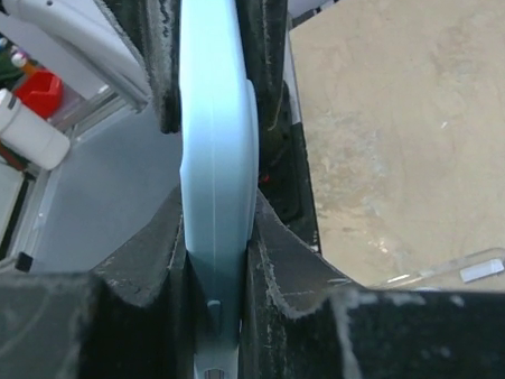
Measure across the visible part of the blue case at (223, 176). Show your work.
Physical span ≈ 1.3 cm
Endpoints: (180, 177), (257, 176)
Span in pixels = √((257 − 180)² + (177 − 176)²) = 77 px
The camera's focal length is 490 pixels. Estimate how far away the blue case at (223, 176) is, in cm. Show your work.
Distance from the camera = focal length × physical span / span in pixels = 490 × 1.3 / 77 = 8.3 cm
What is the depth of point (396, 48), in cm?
55.3
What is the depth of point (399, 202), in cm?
43.4
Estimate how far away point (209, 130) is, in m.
0.082
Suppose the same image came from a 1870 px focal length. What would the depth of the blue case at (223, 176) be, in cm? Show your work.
Distance from the camera = focal length × physical span / span in pixels = 1870 × 1.3 / 77 = 31.6 cm
